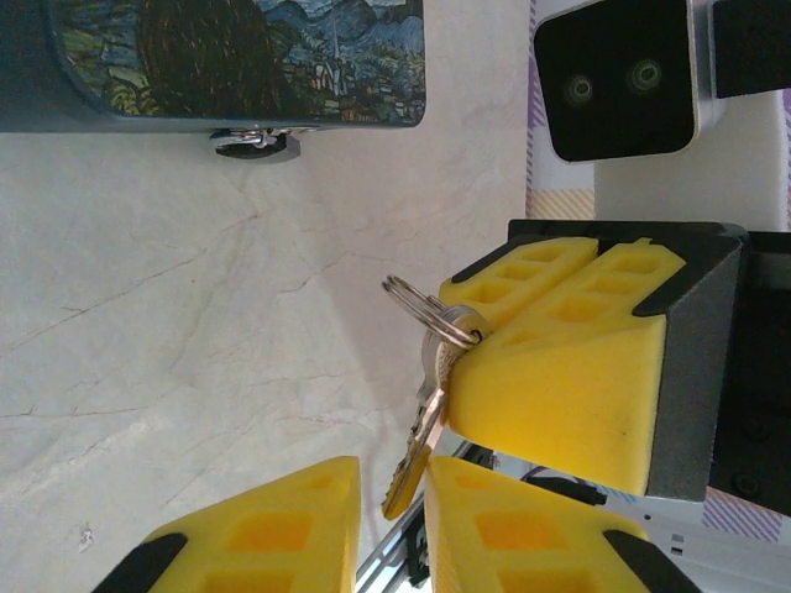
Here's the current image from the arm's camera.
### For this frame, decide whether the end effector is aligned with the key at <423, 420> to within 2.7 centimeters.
Yep

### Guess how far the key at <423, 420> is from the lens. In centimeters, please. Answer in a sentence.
The depth is 9.0 centimeters.

